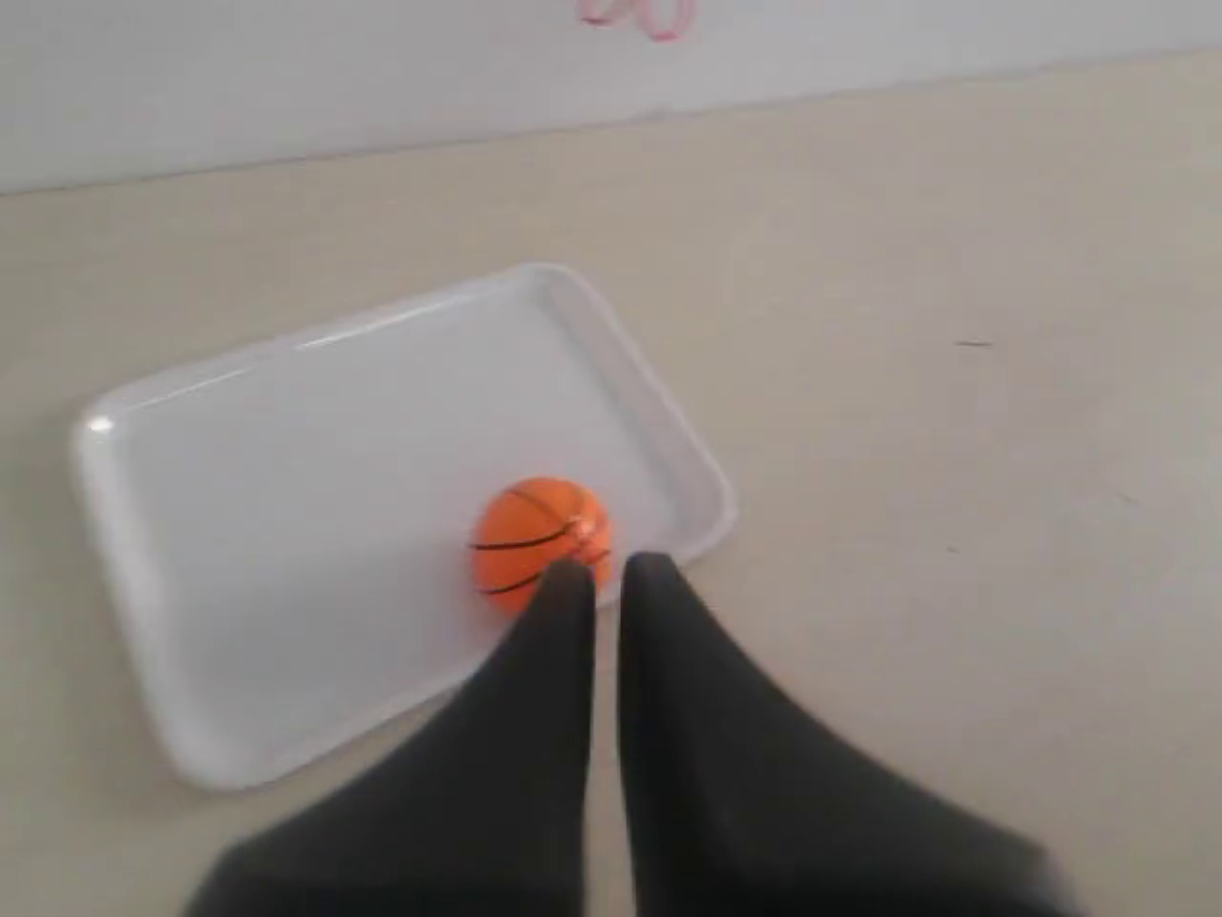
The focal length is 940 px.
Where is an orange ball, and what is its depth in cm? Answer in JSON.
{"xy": [541, 520], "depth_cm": 38.0}
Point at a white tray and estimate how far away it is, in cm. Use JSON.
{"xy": [287, 488], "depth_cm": 42.9}
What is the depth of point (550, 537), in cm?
37.8
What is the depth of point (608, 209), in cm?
57.9
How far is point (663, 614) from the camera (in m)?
0.098
